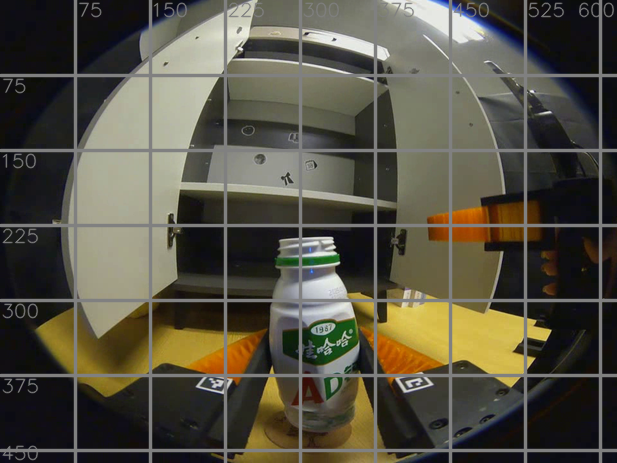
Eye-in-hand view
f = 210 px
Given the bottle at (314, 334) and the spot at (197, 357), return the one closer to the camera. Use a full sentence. Comparing how far the bottle at (314, 334) and the spot at (197, 357) are from the camera, the nearer is the bottle at (314, 334).
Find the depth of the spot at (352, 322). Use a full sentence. The spot at (352, 322) has a depth from the camera of 4.2 in.
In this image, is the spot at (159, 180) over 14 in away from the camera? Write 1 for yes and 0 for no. 0
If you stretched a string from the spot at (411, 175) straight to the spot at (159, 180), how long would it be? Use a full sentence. The segment joining the spot at (411, 175) and the spot at (159, 180) has a length of 19.0 in.
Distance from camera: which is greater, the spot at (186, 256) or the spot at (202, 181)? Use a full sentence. Comparing how far the spot at (186, 256) and the spot at (202, 181) are from the camera, the farther is the spot at (202, 181).
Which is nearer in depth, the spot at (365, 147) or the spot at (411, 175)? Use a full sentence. Between the spot at (411, 175) and the spot at (365, 147), the nearer to the camera turns out to be the spot at (411, 175).
